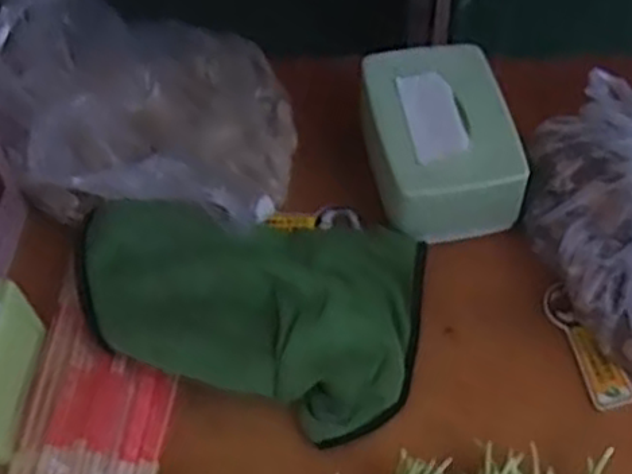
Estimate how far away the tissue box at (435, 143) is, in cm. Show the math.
Edge pixels: (448, 44), (447, 241)
Actual size ≈ 16.6 cm
Apparent size = √((448 - 447)² + (241 - 44)²) = 197 px
Focal length ≈ 860 px
Distance = focal length · actual size / apparent size = 860 · 16.6 / 197 = 72.5 cm
